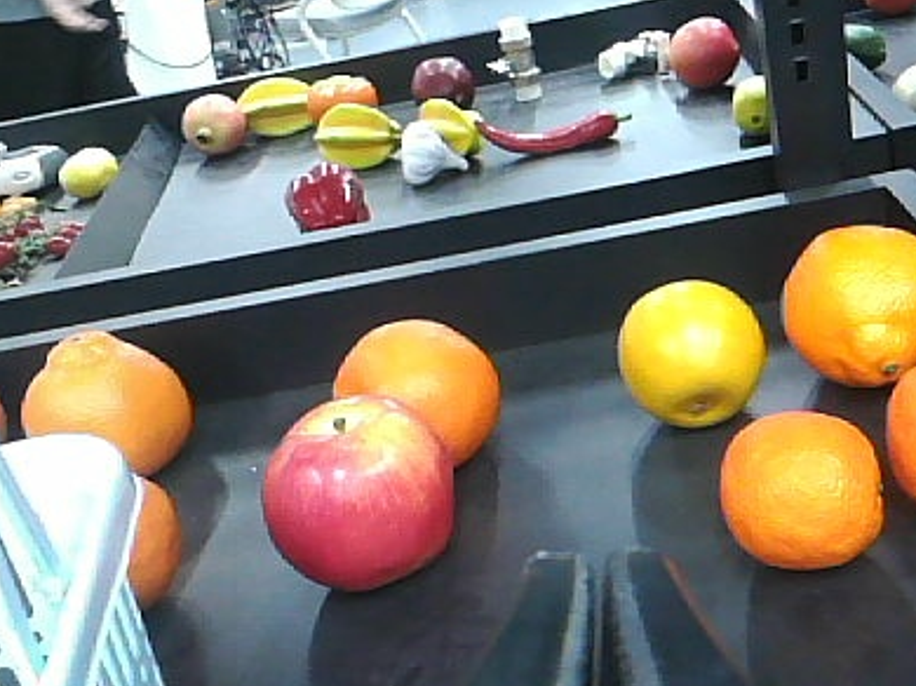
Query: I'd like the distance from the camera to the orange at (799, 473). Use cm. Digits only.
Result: 51
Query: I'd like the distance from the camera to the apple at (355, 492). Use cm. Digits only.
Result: 55
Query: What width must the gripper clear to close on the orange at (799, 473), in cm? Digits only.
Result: 7
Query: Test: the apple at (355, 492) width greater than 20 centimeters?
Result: no
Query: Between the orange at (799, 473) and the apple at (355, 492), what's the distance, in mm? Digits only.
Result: 210
